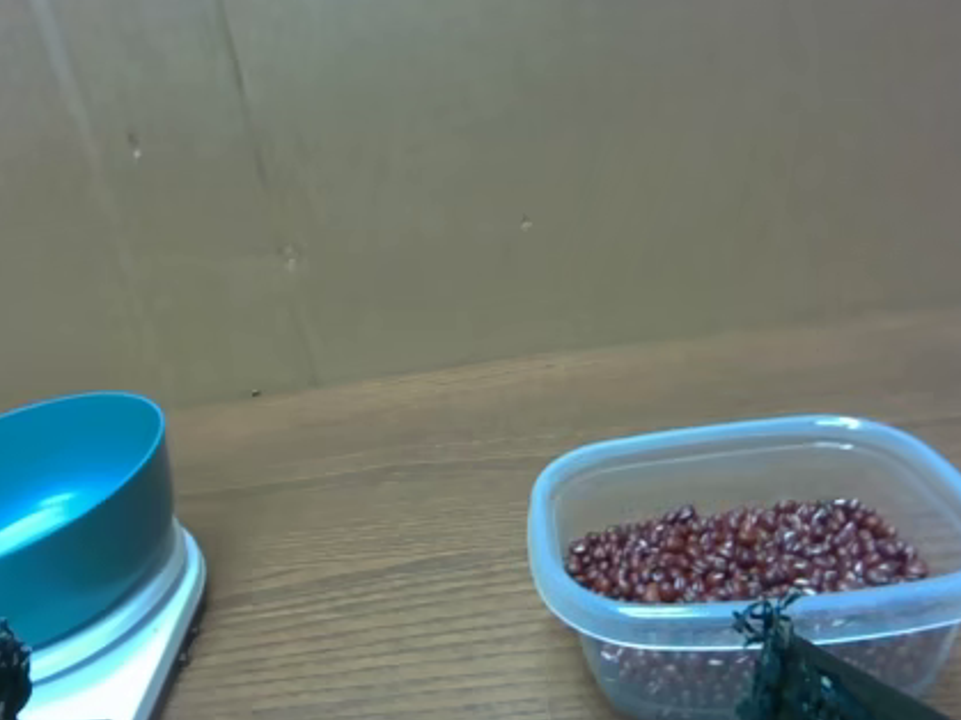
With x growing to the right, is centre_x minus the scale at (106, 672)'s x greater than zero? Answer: Yes
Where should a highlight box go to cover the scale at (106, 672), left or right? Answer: Left
